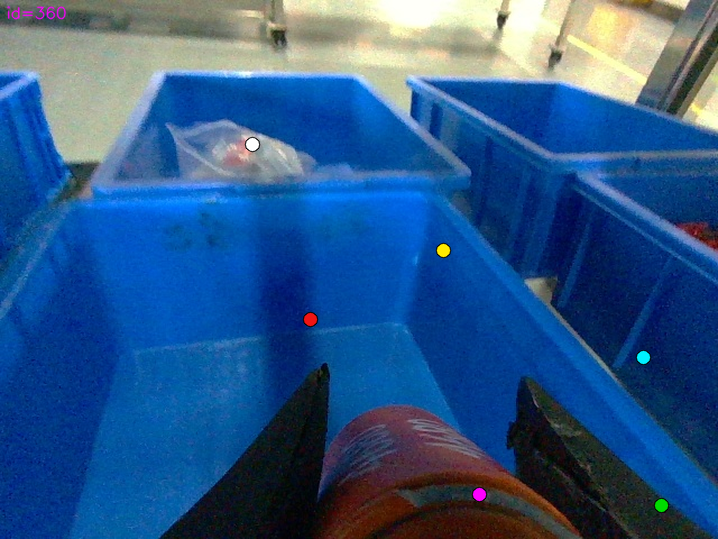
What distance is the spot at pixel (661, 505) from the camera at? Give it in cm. 6.7 centimetres
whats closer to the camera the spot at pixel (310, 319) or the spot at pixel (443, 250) the spot at pixel (443, 250)
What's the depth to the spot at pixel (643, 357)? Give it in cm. 43.8 centimetres
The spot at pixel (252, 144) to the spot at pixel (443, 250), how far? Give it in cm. 35.5 centimetres
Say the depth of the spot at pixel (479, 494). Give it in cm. 6.6 centimetres
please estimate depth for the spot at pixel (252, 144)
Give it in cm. 62.2 centimetres
